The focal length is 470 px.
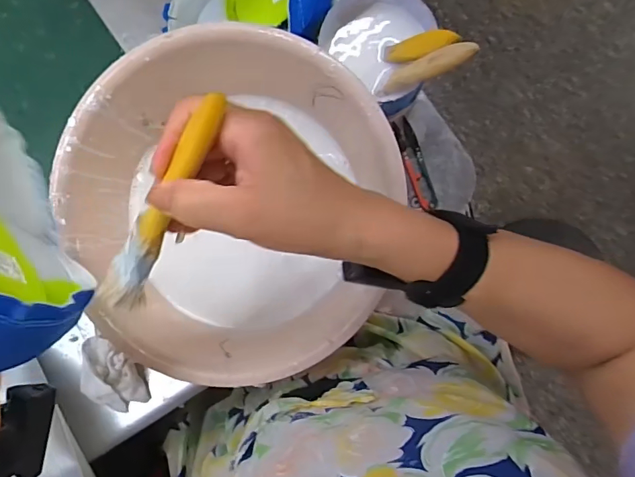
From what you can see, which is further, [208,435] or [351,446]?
[208,435]

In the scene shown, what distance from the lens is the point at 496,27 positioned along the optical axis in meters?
1.24

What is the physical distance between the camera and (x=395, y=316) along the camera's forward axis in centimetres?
52.1

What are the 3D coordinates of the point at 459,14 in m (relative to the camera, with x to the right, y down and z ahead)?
(0.355, -0.566, 1.258)

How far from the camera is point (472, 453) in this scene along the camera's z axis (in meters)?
0.26

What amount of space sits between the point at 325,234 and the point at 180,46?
0.863 feet

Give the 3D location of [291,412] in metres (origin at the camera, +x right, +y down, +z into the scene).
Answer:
(-0.022, 0.139, 0.365)

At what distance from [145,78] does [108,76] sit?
0.104 feet

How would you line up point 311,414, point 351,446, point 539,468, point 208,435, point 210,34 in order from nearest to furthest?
1. point 539,468
2. point 351,446
3. point 311,414
4. point 210,34
5. point 208,435

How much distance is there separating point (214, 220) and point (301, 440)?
17.8cm

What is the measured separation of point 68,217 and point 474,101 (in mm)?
1115

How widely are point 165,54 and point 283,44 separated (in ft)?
0.35

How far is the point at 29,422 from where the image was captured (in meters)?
0.34

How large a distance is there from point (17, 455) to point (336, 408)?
0.795ft

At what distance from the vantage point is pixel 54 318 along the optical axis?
10.69 inches

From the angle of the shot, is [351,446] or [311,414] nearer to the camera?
[351,446]

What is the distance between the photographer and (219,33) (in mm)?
408

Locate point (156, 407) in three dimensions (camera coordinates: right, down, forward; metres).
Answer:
(-0.189, 0.198, 0.522)

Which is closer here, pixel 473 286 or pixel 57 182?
pixel 473 286

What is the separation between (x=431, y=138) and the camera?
1.724 ft

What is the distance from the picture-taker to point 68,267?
355mm

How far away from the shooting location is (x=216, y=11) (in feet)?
1.74

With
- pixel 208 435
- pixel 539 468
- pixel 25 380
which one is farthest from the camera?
pixel 208 435
